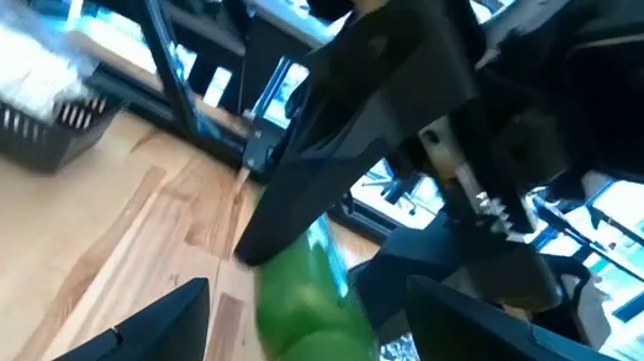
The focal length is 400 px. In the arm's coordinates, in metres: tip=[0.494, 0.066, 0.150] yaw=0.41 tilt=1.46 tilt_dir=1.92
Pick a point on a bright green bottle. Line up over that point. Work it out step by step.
Bright green bottle: at (313, 327)
Going straight down, the gripper lands at: (316, 290)
Offset right in the image: about -0.005 m
Offset up in the image: about -0.022 m
Image right, in the arm's axes = (cos(yaw), sin(yaw)) = (cos(0.41), sin(0.41)) = (0.917, 0.399)
Image up, in the arm's axes = (-sin(yaw), cos(yaw)) = (-0.399, 0.917)
Move = offset right * image right + offset up * image up = -0.005 * (0.917, 0.399) + (-0.022) * (-0.399, 0.917) = (0.004, -0.022) m
Target = tip + move = (0.494, 0.066) + (0.004, -0.022) = (0.498, 0.044) m
Length of the move = sqrt(0.004^2 + (-0.022)^2) = 0.022 m
Lined up before moving (within 0.02 m)? 0.022 >= 0.02, so no
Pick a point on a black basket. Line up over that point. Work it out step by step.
Black basket: at (40, 143)
Going straight down, the gripper lands at: (316, 290)
Offset right in the image: about -0.158 m
Offset up in the image: about 0.201 m
Image right, in the arm's axes = (cos(yaw), sin(yaw)) = (cos(0.41), sin(0.41)) = (0.917, 0.399)
Image up, in the arm's axes = (-sin(yaw), cos(yaw)) = (-0.399, 0.917)
Move = offset right * image right + offset up * image up = -0.158 * (0.917, 0.399) + 0.201 * (-0.399, 0.917) = (-0.225, 0.121) m
Target = tip + move = (0.494, 0.066) + (-0.225, 0.121) = (0.269, 0.187) m
Length of the move = sqrt((-0.225)^2 + 0.121^2) = 0.255 m
Lined up before moving (within 0.02 m)? 0.255 >= 0.02, so no
